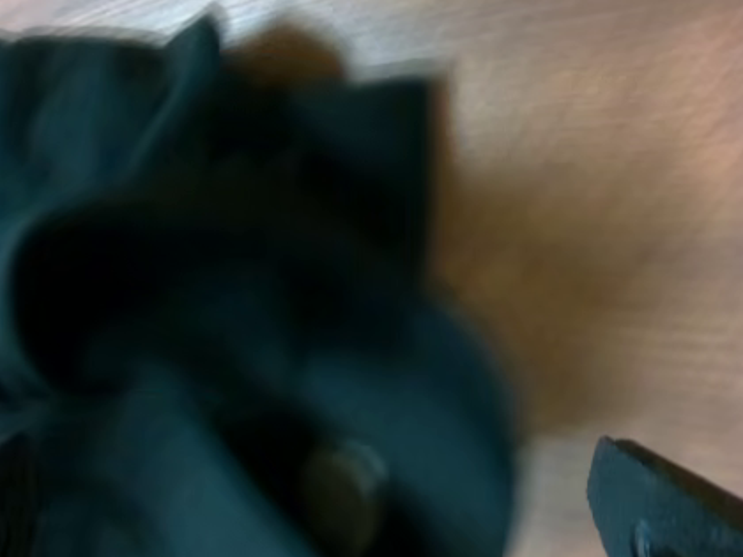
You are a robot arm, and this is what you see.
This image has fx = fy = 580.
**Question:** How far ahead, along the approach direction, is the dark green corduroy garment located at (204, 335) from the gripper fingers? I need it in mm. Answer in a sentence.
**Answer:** Projected onto the approach axis, the distance from the fingertips to the dark green corduroy garment located at (204, 335) comes to 47 millimetres.

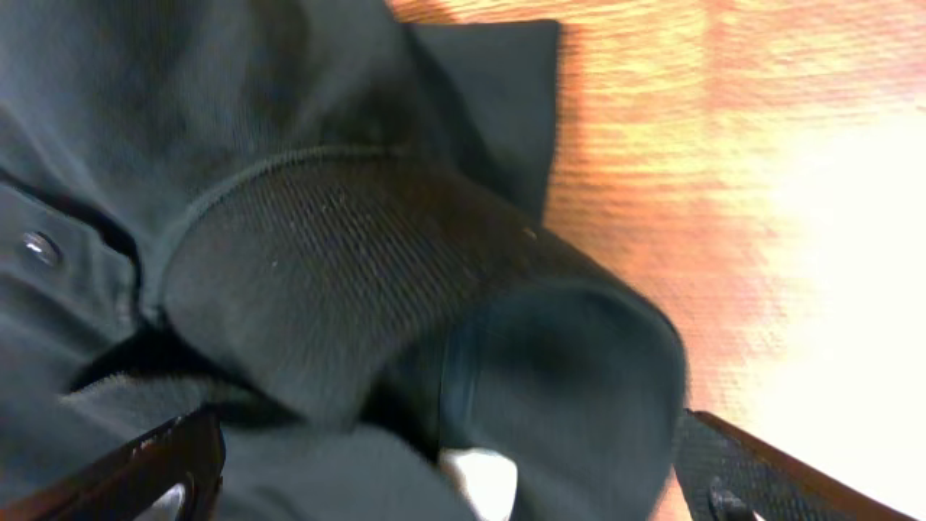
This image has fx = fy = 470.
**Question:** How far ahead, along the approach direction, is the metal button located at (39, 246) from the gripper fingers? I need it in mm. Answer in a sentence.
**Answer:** Projected onto the approach axis, the distance from the fingertips to the metal button located at (39, 246) comes to 47 millimetres.

